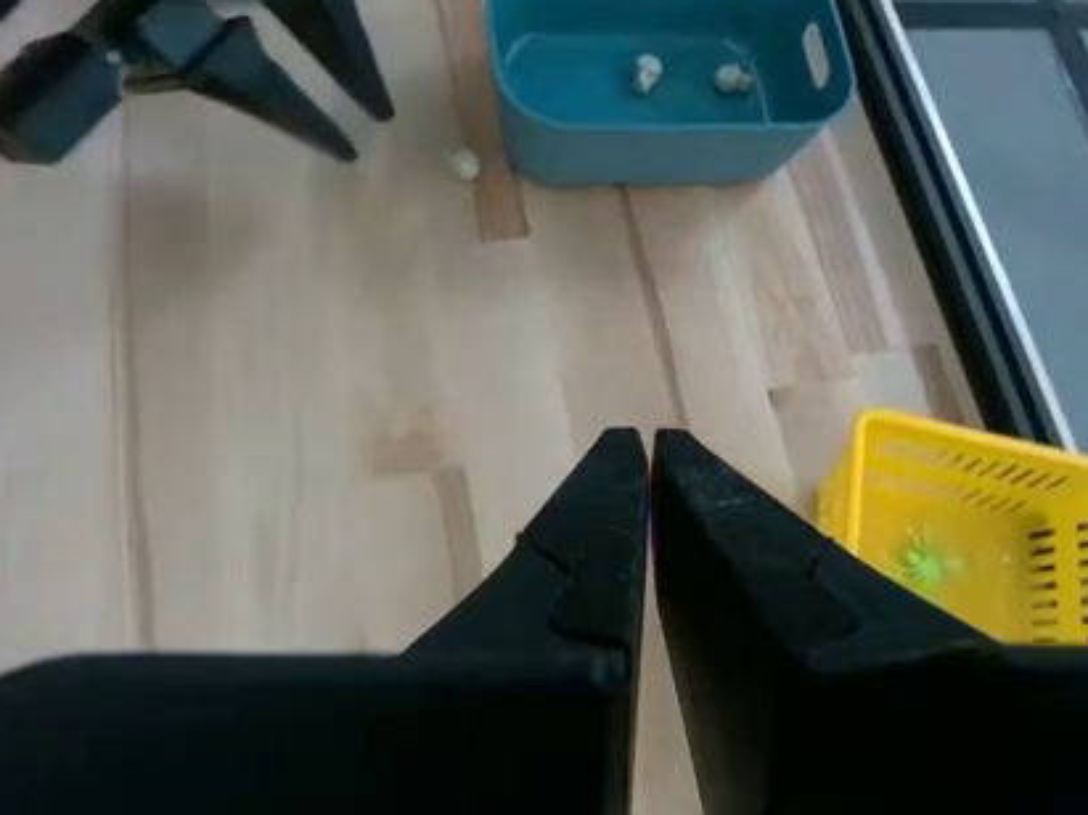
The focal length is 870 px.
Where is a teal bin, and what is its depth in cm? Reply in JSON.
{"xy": [596, 130], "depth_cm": 33.9}
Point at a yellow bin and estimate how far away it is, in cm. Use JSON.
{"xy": [991, 519], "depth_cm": 35.4}
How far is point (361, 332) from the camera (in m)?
0.350
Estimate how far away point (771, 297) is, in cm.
38.8
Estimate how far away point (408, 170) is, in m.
0.382
